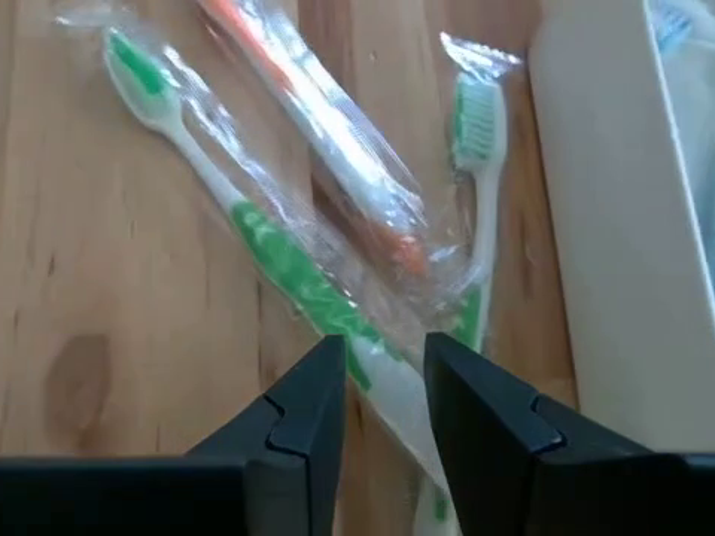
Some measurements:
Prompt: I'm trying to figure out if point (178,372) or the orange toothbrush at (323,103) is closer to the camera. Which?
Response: Point (178,372).

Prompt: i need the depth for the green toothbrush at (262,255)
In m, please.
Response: 0.135 m.

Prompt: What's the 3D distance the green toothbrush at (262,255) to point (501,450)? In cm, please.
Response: 8.8 cm.

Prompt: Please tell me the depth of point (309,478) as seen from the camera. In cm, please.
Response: 5.9 cm.

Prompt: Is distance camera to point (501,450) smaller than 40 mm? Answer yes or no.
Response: No.

